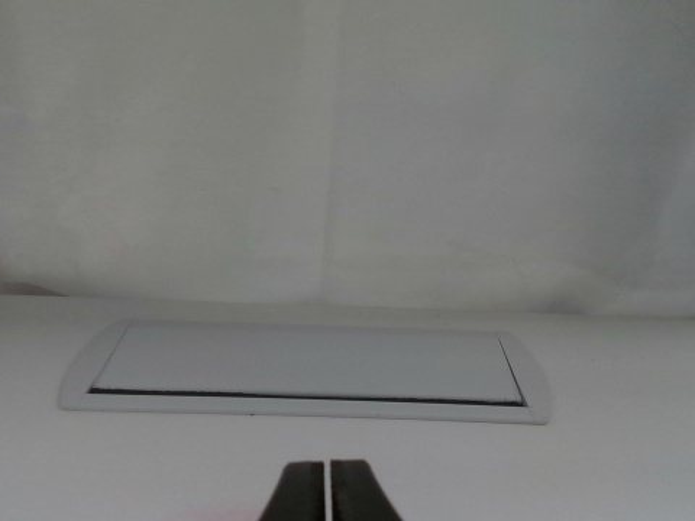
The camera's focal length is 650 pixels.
the point at (x=73, y=416) camera range	0.419 metres
viewer distance to the panel at (x=304, y=368)	0.478 metres
the point at (x=80, y=125) camera distance	0.509 metres
